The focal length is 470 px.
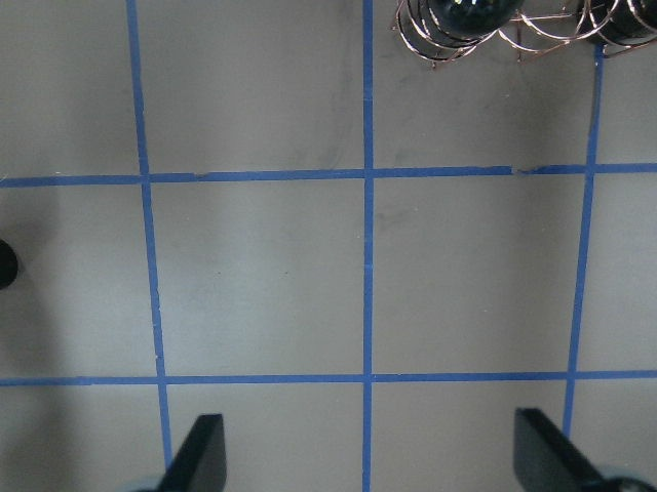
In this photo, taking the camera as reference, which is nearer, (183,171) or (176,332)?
(183,171)

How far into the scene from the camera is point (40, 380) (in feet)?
1.85

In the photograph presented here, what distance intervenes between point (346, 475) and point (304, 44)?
1.642ft

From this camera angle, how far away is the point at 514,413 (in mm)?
561

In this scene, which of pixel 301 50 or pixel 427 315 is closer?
pixel 301 50

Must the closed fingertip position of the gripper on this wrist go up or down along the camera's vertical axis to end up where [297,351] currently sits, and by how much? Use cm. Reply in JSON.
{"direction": "down", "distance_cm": 6.6}

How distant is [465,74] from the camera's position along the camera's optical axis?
1.607ft

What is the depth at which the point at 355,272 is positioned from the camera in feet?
1.75

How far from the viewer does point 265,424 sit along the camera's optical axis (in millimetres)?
570

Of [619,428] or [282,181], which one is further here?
[619,428]

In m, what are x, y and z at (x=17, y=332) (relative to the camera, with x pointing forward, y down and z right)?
(0.554, 0.105, -0.372)

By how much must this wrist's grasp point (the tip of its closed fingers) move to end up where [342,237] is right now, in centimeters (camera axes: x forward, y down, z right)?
(36.5, -6.6, -0.2)

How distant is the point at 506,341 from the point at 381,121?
0.942 feet

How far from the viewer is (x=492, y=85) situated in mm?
491

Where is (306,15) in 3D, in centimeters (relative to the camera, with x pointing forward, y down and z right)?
(48.2, -23.1, -2.9)

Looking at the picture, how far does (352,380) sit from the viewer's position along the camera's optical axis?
1.829ft

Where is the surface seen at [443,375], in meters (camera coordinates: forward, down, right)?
(0.554, 0.155, 0.128)

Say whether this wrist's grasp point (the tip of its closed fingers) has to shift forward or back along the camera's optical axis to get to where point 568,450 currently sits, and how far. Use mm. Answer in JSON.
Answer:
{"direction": "back", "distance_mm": 42}

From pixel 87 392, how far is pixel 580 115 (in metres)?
0.64

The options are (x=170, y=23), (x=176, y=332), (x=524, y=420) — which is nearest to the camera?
(x=524, y=420)

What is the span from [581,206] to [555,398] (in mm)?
227

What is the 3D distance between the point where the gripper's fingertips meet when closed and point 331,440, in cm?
45.0

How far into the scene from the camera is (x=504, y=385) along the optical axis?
55.5 cm

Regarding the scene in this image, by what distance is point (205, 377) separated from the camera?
1.839 feet

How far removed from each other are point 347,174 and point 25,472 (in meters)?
0.55

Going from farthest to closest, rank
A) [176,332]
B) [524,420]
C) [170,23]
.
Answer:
[176,332] > [170,23] > [524,420]

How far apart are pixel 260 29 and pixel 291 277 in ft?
0.87
